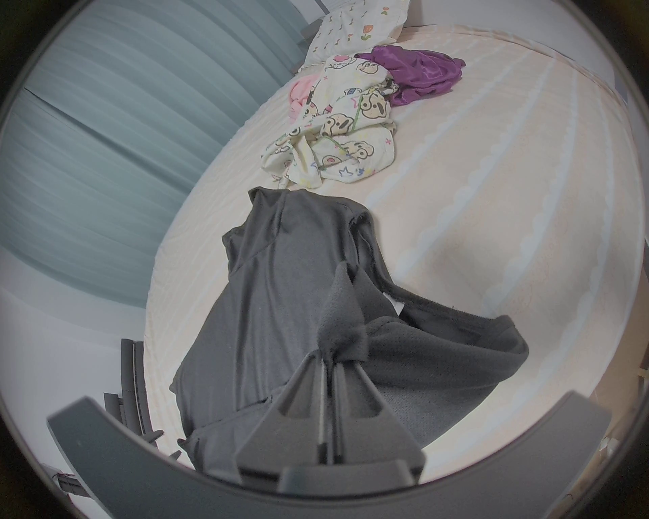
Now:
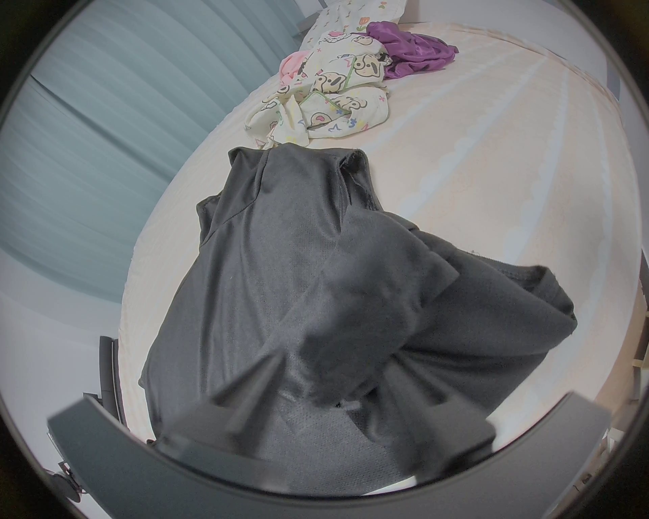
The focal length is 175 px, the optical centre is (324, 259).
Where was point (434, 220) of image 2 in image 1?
[426, 276]
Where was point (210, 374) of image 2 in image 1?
[244, 385]
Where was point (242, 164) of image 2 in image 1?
[262, 202]
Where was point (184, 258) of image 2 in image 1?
[212, 281]
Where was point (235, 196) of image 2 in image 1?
[258, 233]
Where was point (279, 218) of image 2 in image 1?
[298, 261]
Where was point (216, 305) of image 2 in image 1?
[248, 330]
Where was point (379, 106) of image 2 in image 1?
[385, 151]
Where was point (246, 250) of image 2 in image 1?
[271, 286]
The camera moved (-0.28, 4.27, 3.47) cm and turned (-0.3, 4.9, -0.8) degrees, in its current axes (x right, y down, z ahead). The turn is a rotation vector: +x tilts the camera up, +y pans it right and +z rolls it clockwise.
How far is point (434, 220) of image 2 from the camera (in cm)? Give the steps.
Match in image 1: (426, 276)
Lens distortion: too large to triangulate
Depth ≈ 11.1 cm
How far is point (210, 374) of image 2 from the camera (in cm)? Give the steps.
Match in image 1: (244, 385)
Lens distortion: too large to triangulate
Depth ≈ 14.7 cm
